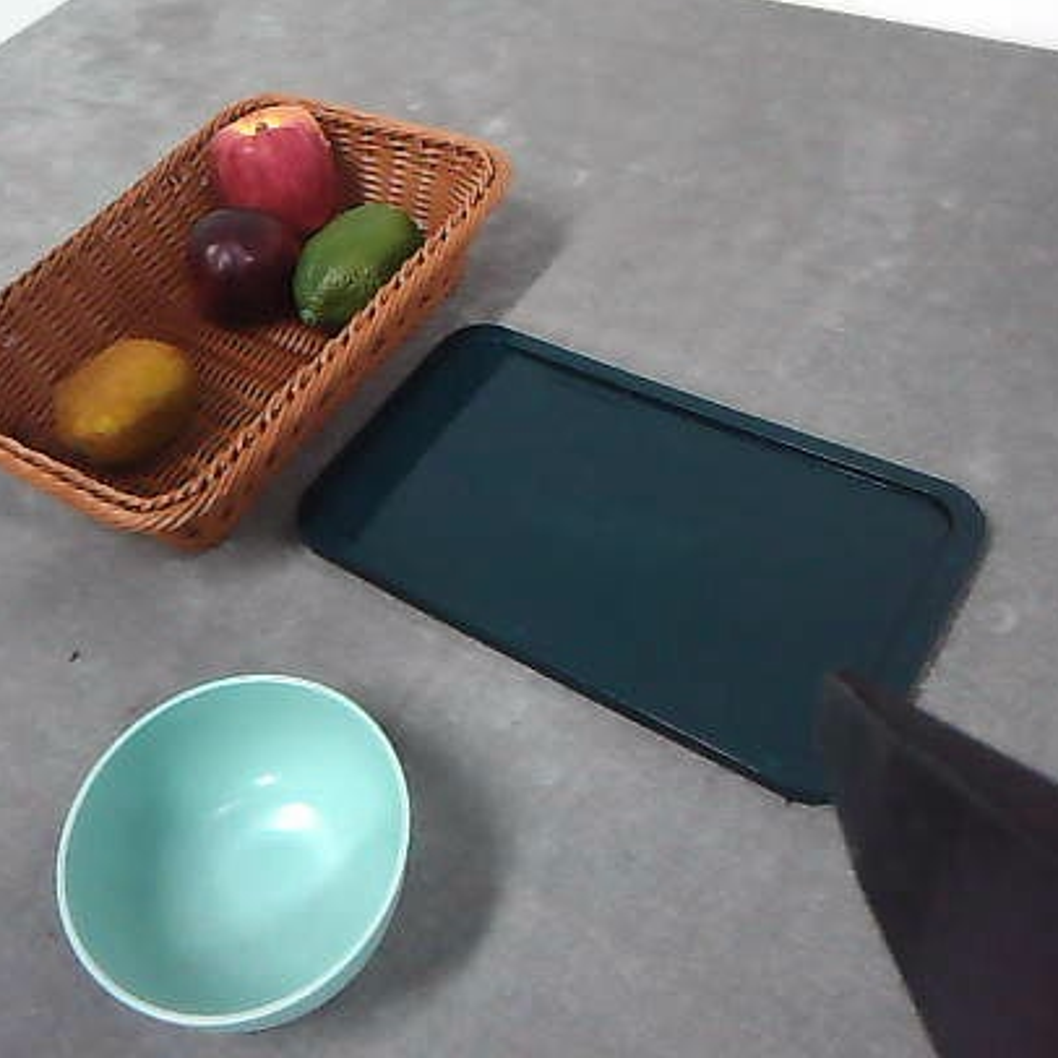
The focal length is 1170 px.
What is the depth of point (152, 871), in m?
0.430
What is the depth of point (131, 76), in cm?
86.6
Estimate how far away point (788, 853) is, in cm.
41.5
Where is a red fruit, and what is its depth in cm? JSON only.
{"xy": [274, 160], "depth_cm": 63.6}
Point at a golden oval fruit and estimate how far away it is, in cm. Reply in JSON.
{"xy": [126, 397], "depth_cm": 55.4}
